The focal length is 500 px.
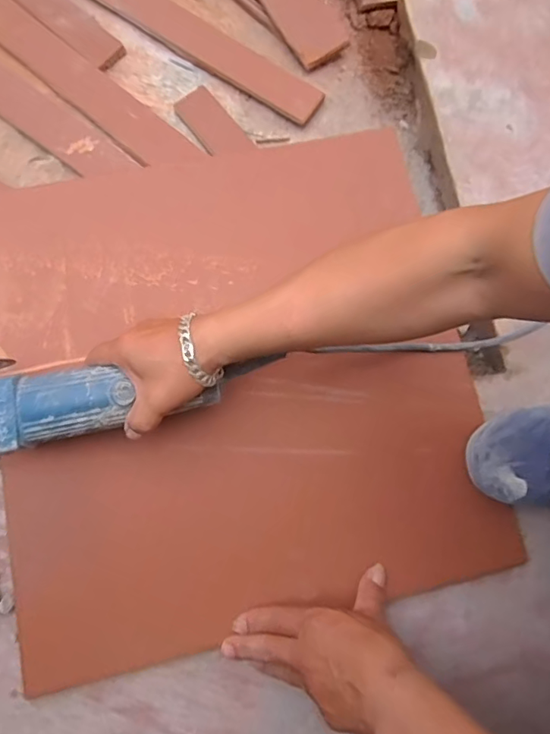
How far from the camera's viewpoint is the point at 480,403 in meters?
0.572

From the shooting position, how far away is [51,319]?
0.518 metres

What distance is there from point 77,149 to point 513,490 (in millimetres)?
620

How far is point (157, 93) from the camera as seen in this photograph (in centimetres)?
60.6

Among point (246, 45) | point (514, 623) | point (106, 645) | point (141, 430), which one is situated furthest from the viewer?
point (246, 45)

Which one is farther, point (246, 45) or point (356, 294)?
point (246, 45)

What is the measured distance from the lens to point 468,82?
59.4 centimetres

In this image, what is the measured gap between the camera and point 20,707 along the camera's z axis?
511 mm

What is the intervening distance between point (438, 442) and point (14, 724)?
1.583 feet

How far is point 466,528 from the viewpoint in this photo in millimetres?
564

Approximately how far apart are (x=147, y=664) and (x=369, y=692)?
0.713 ft

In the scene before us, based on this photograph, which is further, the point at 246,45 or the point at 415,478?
the point at 246,45

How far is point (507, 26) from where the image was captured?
614 mm

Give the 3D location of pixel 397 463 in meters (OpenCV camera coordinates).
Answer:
(0.126, 0.092, 0.551)

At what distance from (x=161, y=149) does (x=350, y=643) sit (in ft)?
1.786

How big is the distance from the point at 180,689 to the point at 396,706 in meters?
0.228

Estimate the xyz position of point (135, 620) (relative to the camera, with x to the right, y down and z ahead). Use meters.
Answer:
(-0.136, 0.234, 0.521)

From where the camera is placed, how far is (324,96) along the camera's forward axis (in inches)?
23.95

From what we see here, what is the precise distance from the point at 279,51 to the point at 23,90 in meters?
0.345

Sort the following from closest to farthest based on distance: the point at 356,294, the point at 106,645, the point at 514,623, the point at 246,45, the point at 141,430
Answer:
1. the point at 356,294
2. the point at 141,430
3. the point at 106,645
4. the point at 514,623
5. the point at 246,45

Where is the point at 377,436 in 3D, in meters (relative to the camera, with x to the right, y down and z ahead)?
(0.106, 0.065, 0.548)

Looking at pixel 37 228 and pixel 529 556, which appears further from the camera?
pixel 529 556

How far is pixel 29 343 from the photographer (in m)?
0.514
